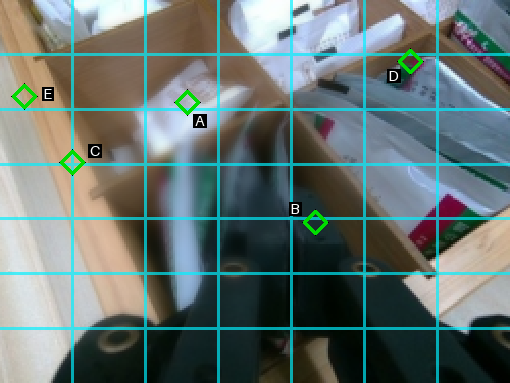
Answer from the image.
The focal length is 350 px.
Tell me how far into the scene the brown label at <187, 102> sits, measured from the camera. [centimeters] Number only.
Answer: 14.6
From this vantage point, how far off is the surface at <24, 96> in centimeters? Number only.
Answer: 12.5
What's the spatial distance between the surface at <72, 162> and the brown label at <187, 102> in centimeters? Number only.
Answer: 5.4
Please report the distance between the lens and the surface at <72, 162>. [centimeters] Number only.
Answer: 11.1
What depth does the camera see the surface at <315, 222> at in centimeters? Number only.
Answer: 8.3
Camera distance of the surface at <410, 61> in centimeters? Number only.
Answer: 13.9
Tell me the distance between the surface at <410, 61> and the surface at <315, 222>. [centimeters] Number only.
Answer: 9.4
